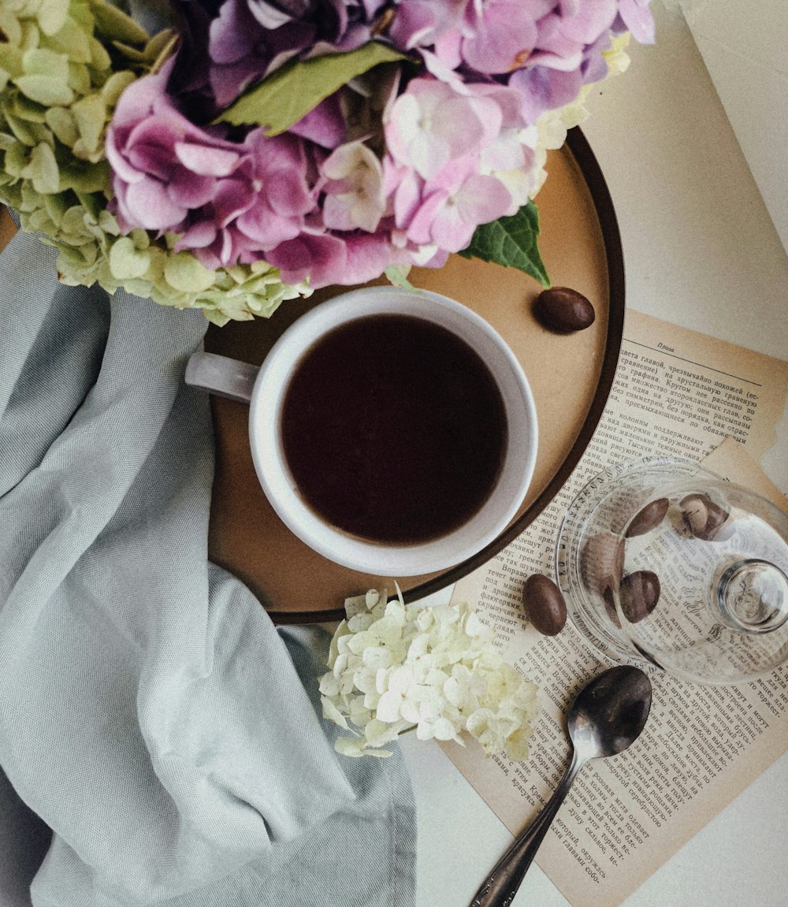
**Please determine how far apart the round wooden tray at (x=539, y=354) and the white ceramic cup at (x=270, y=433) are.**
About 9.9 centimeters.

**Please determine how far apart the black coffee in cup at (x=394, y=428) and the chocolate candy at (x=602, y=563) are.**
About 10.4 centimeters.

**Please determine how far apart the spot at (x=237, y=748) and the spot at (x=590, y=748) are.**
About 13.7 centimeters.

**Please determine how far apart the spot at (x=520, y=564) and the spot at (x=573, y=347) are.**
About 9.4 centimeters.

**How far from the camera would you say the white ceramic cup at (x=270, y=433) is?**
About 41.0 centimeters.

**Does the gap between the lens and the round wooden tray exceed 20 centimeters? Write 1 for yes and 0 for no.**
1

